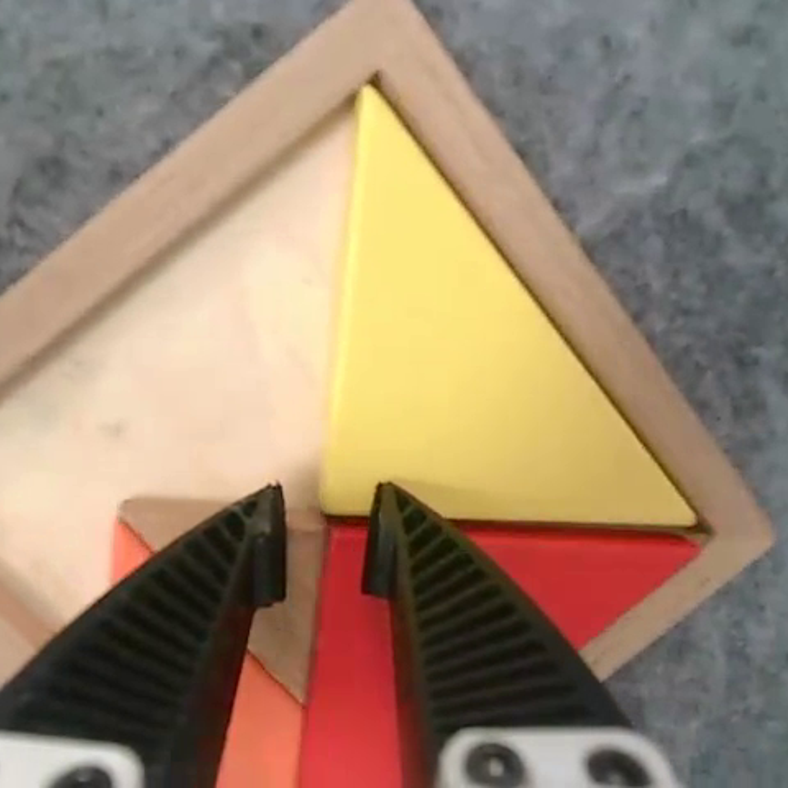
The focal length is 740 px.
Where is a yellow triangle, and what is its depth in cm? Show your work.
Position in the image: (465, 401)
Endpoints: (325, 458), (534, 301)
Size in pixels = √((534 − 325)² + (458 − 301)²) = 261 px
True size ≈ 4.5 cm
Depth = focal length × true size ÷ size in pixels = 740 × 4.5 ÷ 261 = 12.8 cm
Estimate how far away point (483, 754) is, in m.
0.075
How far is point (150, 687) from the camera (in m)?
0.084
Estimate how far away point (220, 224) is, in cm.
12.4
